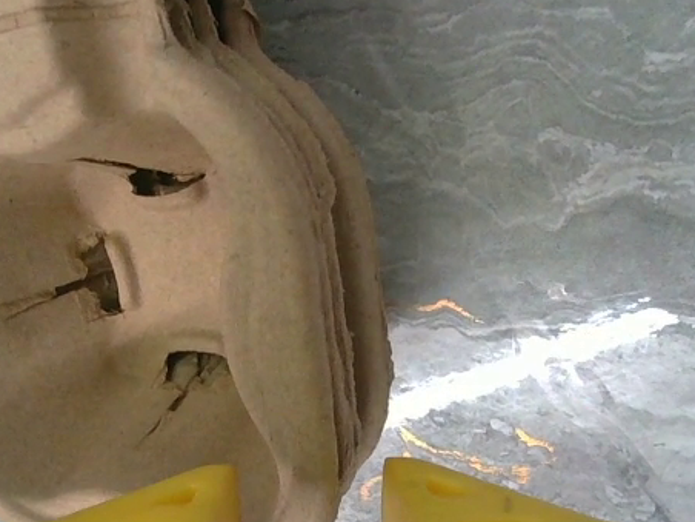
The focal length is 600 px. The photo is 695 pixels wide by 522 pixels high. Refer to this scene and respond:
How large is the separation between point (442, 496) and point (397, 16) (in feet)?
0.33

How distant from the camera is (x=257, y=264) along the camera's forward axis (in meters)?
0.09

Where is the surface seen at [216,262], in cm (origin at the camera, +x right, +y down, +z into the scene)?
(-3.2, 0.0, 14.4)

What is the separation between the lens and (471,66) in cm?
13.2

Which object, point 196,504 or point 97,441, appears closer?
point 196,504

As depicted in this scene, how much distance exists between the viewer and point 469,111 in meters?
0.14

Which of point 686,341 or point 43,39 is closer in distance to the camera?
point 43,39

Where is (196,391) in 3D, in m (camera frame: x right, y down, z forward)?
(-0.037, 0.032, 0.145)

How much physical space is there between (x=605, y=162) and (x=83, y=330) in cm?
12.8

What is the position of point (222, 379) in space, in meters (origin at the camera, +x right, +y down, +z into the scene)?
(-0.031, 0.030, 0.148)

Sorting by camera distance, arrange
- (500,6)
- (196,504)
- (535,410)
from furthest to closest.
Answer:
(535,410), (500,6), (196,504)

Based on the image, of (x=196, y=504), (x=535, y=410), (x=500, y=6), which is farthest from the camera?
(x=535, y=410)

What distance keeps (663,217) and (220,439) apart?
0.342ft

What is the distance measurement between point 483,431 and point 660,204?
0.07 m

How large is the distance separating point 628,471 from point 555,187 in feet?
0.24

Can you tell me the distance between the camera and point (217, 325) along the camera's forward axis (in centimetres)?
14.8

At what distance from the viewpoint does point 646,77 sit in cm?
12.2

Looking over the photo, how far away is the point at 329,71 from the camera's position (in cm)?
14.3

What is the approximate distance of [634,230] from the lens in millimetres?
132

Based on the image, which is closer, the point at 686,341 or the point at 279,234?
the point at 279,234

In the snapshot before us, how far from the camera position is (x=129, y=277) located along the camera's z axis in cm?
15.0

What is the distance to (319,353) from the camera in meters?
0.09

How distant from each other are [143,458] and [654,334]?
11.6 centimetres
